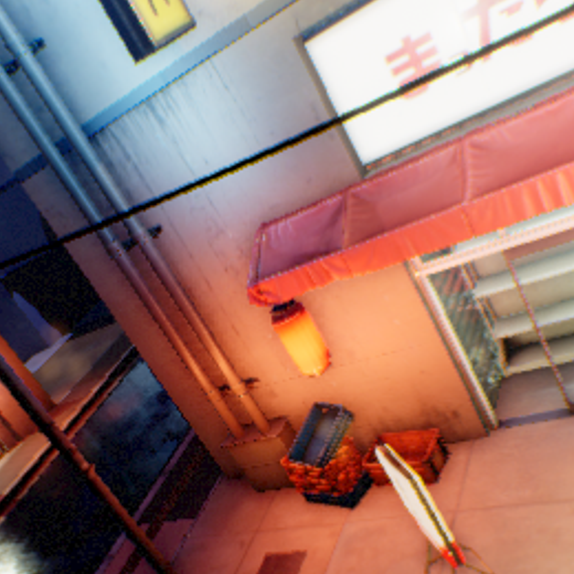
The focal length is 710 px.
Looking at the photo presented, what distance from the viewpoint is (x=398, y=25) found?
754 cm

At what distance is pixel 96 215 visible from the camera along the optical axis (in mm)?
9244

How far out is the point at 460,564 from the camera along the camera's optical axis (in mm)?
6919

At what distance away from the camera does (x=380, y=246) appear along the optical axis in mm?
7381

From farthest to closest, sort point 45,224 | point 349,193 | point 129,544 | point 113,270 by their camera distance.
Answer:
point 45,224 > point 129,544 > point 113,270 > point 349,193

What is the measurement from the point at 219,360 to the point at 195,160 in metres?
2.72

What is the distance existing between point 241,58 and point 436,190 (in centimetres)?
250

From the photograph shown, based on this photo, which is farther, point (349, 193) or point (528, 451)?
point (528, 451)

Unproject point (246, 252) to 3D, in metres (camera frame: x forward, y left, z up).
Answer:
(9.15, 0.56, 0.36)

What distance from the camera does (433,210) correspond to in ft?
23.7

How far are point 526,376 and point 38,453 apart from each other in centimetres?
1248

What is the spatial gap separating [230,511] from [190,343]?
109 inches

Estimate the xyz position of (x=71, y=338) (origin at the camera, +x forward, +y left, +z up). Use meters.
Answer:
(26.39, 8.30, -2.10)

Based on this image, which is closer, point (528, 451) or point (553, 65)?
point (553, 65)

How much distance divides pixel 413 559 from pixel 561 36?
18.1 ft

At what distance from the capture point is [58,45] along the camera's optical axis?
28.2 feet

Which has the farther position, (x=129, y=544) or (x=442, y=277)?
(x=129, y=544)

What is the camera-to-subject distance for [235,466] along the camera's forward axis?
11304 mm

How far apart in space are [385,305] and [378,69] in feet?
8.73

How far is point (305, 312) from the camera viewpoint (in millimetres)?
8693

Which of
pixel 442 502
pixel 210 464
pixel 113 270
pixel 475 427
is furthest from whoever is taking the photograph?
pixel 210 464

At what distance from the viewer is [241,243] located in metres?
9.10

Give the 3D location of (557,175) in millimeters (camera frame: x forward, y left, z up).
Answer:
(6513, -2261, 870)
